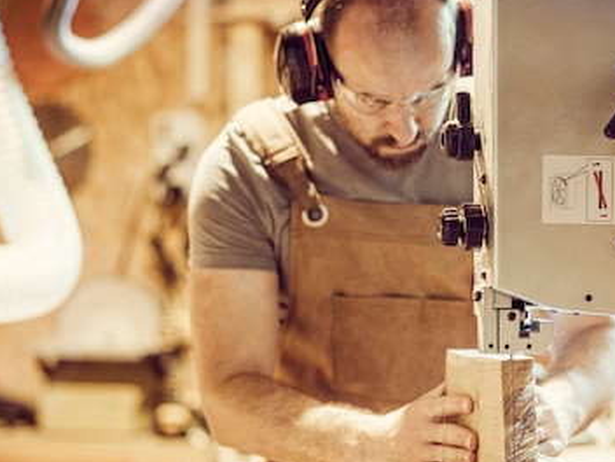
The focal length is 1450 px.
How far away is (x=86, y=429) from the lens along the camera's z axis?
14.9 ft

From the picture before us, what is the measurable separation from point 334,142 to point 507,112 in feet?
2.51

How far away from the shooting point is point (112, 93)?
514 cm

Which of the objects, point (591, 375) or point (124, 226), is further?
point (124, 226)

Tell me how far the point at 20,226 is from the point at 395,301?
1.39 metres

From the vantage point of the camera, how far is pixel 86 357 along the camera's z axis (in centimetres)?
456

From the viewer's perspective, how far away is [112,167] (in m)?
5.13

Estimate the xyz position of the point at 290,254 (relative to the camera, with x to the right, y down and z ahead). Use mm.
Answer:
(-27, 39, 2376)

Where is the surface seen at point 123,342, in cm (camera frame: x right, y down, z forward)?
(-63, 38, 496)

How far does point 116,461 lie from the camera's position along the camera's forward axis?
4418 millimetres

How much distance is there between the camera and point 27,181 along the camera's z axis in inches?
137

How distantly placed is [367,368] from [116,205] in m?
2.87

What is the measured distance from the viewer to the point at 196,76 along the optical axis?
498 cm

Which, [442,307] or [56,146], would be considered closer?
[442,307]

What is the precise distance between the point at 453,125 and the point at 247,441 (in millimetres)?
681

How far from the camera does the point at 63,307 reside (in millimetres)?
5040

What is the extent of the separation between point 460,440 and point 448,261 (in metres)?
0.66

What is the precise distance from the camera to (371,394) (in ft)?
7.74

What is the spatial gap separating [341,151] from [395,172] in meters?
0.10

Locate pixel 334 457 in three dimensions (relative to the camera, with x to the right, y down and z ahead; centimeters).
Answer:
(4, 32, 206)

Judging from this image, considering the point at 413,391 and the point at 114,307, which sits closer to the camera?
the point at 413,391
